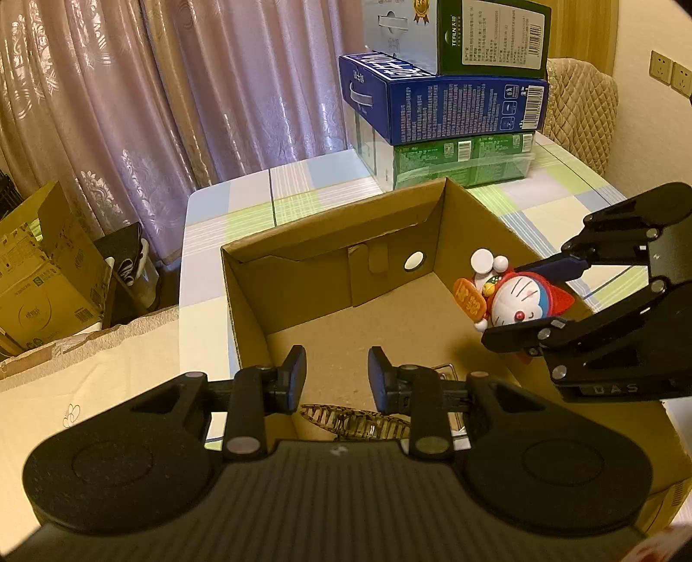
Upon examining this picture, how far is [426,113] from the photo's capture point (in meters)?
0.37

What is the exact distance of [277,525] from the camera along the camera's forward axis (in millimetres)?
39

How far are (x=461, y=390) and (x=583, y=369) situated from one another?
0.06 metres

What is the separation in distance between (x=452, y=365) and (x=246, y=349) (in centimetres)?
19.4

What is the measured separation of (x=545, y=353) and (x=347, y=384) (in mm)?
198

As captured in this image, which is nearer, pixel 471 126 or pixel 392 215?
pixel 392 215

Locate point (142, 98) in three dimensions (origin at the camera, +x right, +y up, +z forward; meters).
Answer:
(-0.793, 0.710, 0.988)

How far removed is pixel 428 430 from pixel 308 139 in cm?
147.3

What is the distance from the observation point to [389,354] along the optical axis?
30.7cm

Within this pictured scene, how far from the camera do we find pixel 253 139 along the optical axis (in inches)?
51.82

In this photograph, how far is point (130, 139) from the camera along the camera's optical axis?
3.541 ft

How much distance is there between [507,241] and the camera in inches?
9.07

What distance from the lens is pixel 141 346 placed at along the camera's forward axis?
66.1cm

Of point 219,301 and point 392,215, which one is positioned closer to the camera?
point 392,215

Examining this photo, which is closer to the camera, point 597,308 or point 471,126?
point 597,308

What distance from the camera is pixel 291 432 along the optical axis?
0.24 meters

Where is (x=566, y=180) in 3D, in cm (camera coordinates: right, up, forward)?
(43.5, 17.9, 48.6)
